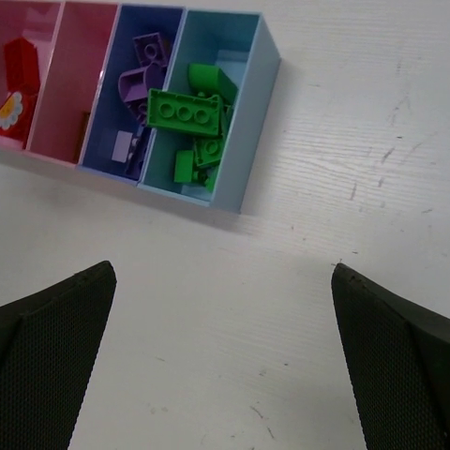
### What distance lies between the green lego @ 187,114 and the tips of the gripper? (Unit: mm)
223

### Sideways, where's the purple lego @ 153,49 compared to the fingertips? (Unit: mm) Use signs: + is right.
-84

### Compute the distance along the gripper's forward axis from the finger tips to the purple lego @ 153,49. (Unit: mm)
305

